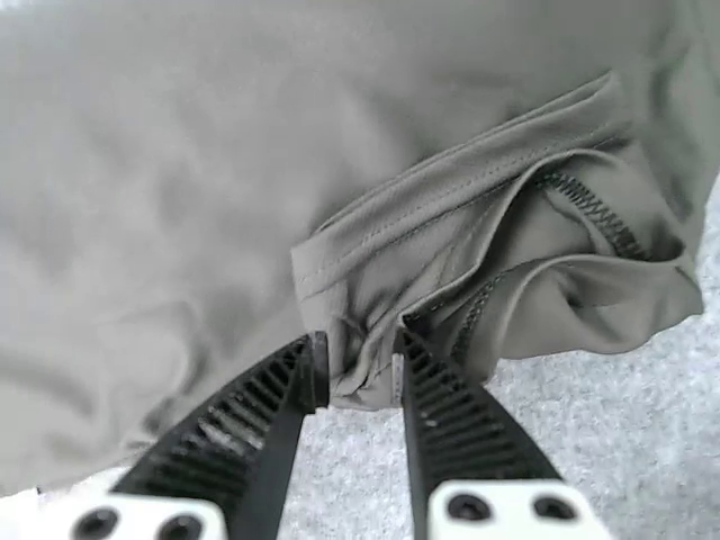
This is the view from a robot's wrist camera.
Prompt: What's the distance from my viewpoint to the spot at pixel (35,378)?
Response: Around 194 mm

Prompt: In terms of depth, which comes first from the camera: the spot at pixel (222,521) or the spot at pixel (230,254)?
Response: The spot at pixel (222,521)

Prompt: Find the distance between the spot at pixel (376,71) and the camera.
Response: Around 164 mm

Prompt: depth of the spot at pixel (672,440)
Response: Around 213 mm

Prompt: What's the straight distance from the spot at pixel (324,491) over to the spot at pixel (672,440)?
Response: Around 146 mm

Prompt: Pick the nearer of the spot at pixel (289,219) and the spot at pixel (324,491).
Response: The spot at pixel (289,219)

